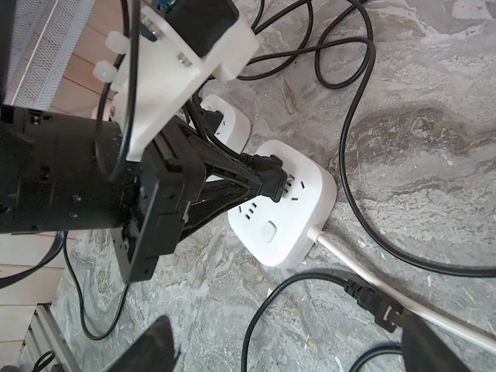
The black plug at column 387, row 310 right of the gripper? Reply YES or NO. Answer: YES
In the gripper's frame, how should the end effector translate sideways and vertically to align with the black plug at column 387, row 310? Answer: 64 mm right / 82 mm down
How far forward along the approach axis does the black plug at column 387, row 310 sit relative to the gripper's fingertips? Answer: 74 mm
